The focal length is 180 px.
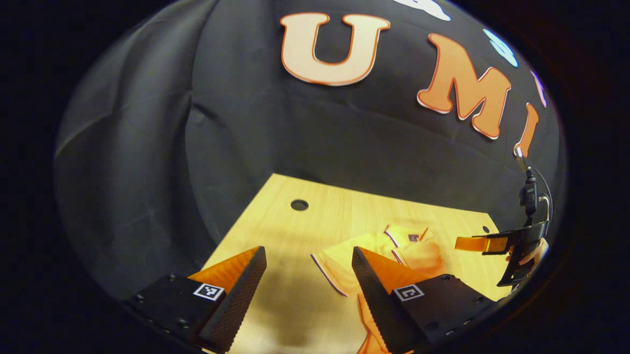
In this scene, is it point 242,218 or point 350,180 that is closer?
point 242,218

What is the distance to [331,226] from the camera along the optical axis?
0.45m

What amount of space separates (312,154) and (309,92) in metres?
0.24

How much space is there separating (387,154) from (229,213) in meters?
0.72

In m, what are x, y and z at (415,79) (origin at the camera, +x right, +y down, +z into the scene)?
(0.307, -0.332, 0.372)

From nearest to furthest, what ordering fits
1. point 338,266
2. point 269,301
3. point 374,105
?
point 269,301
point 338,266
point 374,105

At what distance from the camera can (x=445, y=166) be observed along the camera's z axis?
1.604 ft

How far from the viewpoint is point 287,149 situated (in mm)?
611

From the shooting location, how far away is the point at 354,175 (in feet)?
1.97

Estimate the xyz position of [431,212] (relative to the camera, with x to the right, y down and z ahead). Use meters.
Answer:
(0.461, 0.157, 0.552)

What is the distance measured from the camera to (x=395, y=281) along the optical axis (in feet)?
0.28

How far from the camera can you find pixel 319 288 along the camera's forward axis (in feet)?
0.89

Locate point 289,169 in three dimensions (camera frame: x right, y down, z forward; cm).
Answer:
(-9.9, -3.4, 65.4)

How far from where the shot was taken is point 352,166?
0.58m

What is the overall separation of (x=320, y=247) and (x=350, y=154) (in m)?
0.35

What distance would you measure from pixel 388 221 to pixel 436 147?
0.33 metres

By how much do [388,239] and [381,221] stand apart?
8.1cm

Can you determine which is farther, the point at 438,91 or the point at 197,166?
the point at 197,166

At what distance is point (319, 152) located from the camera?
586 mm

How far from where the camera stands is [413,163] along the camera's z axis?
52.0cm

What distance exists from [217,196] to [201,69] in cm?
59.5

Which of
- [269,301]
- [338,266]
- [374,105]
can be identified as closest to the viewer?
[269,301]

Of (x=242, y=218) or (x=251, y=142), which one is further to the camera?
(x=251, y=142)
